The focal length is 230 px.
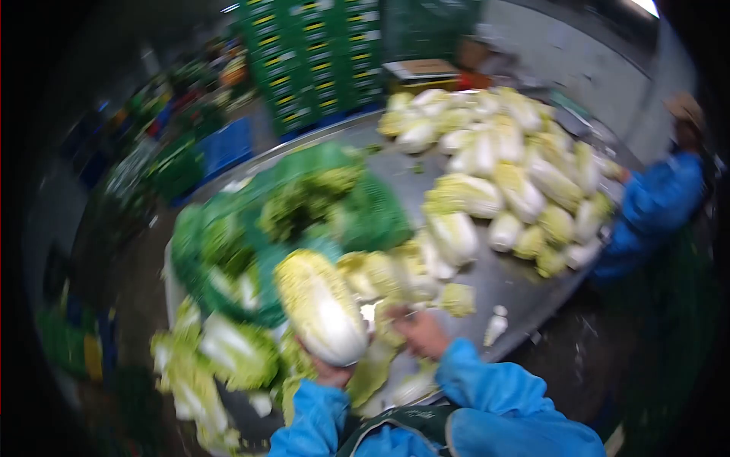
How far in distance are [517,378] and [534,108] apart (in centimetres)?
83.1

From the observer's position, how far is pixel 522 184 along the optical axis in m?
0.594

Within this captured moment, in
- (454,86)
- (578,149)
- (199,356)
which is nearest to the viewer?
(199,356)

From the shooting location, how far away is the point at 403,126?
90.4 cm

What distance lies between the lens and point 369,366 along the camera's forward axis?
48.3 centimetres

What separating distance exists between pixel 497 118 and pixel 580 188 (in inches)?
17.26

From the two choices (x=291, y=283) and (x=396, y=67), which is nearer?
(x=291, y=283)

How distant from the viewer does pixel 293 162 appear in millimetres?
698

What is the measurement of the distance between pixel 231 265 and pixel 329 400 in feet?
1.760

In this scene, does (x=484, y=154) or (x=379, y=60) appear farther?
(x=379, y=60)

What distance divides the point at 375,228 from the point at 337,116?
75.75 inches

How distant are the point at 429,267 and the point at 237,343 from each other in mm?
583

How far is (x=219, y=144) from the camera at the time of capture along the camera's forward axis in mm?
1946

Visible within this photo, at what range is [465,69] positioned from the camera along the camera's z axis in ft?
5.990

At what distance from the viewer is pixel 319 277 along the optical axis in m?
0.367

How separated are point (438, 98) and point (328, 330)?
3.496 ft

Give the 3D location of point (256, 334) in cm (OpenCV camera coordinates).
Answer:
(-33.1, 29.4, 52.5)

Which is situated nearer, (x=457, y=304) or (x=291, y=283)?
(x=291, y=283)

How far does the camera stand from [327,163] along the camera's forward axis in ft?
2.236

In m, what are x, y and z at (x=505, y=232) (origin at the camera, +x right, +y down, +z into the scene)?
(0.391, 0.015, 0.634)

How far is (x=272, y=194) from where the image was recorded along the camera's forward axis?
633mm

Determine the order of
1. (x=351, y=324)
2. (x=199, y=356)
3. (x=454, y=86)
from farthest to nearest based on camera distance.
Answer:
(x=454, y=86) → (x=199, y=356) → (x=351, y=324)

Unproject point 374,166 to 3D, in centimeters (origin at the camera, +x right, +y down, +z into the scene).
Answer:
(-1.0, -22.9, 86.9)
